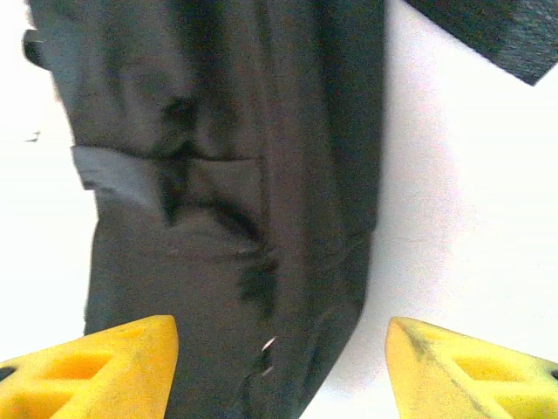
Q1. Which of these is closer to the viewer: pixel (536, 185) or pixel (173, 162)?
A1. Pixel (536, 185)

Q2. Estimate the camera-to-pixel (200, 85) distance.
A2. Approximately 14.5cm

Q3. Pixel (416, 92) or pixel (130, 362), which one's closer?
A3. Pixel (130, 362)

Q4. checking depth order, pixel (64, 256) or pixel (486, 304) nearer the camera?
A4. Pixel (486, 304)

